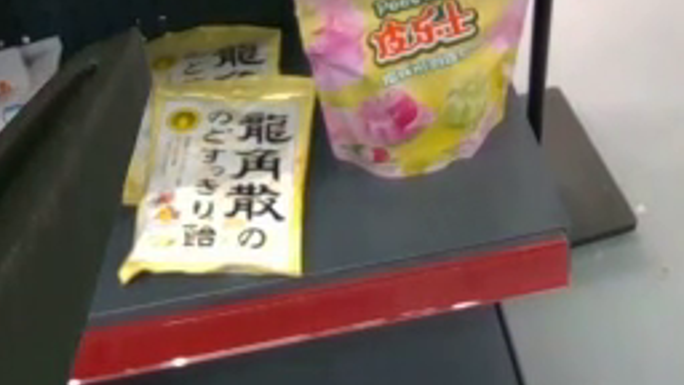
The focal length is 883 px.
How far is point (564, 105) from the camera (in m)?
1.39
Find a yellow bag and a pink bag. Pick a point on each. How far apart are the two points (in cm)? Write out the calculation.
Yellow bag: at (217, 156), depth ≈ 69.3 cm
Pink bag: at (415, 36), depth ≈ 63.1 cm
Offset in the image plane ≈ 18.0 cm
Depth offset = 69.3 - 63.1 = 6.2 cm
Straight-line distance = √(offset in the image plane² + depth offset²) = √(18.0² + 6.2²) = 19.0 cm
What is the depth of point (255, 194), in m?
0.67
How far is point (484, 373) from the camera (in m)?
1.03
